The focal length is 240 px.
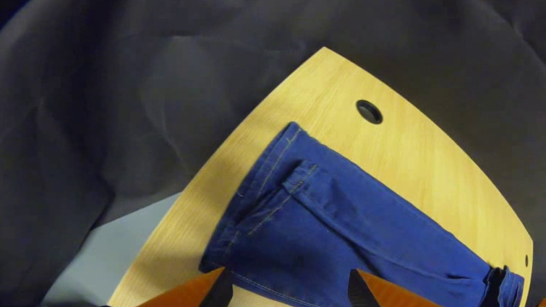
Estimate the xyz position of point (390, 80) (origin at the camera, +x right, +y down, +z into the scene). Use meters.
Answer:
(0.256, -0.193, 0.446)

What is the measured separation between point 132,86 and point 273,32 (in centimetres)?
36.3

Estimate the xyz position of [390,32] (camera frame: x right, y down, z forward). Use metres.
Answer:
(0.220, -0.281, 0.353)

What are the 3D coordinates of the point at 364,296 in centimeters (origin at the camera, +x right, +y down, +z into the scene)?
(5.1, 9.2, 10.1)

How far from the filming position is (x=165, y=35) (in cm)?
46.3

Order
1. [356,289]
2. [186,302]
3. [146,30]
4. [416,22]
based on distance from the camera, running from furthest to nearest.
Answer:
1. [146,30]
2. [416,22]
3. [356,289]
4. [186,302]

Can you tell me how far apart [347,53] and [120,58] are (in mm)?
542

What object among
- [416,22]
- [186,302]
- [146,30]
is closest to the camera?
[186,302]

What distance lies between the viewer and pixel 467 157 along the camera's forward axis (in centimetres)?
43.9

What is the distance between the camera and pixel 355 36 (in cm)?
40.7

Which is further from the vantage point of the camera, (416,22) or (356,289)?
(416,22)

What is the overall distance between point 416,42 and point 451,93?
0.477 feet

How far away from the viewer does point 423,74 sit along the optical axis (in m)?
0.38

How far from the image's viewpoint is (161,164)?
56.8 centimetres

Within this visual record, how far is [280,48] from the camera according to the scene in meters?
0.52

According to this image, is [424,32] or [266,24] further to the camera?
[266,24]

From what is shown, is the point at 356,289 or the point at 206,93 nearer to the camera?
the point at 356,289

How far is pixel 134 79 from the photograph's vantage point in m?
0.46

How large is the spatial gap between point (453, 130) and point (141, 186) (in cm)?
85.5

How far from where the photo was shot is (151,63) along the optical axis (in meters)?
0.47

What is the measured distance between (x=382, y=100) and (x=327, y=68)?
0.13m

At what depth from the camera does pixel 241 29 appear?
503 mm

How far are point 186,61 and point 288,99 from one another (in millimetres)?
324
